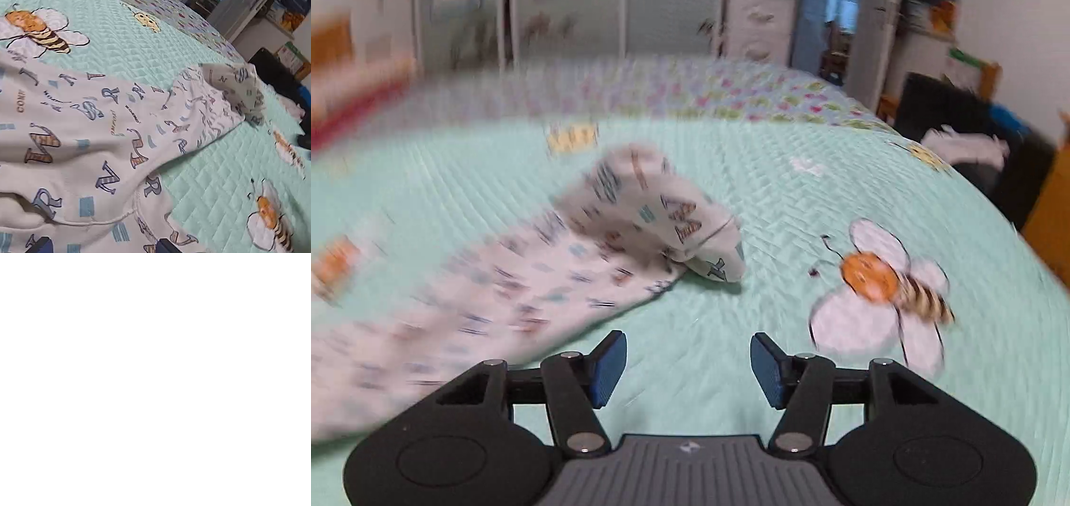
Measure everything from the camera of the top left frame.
At what distance from the camera does the mint quilted bedspread at pixel (219, 170) appear? Round it. Answer: 32 centimetres.
In this picture, how far from the camera is pixel (133, 240)? Round it. Answer: 16 centimetres.
If you measured from the camera, how much farther would pixel (306, 123) be than pixel (100, 185)? Round it. Answer: 117 centimetres.
Relative to pixel (262, 214), how far back does pixel (207, 91) sit? Round it. Answer: 14 centimetres.
depth from camera for pixel (143, 142)
Round it. Answer: 22 centimetres.
Guess how far pixel (143, 247) is from the lens. Round it. Answer: 16 centimetres.
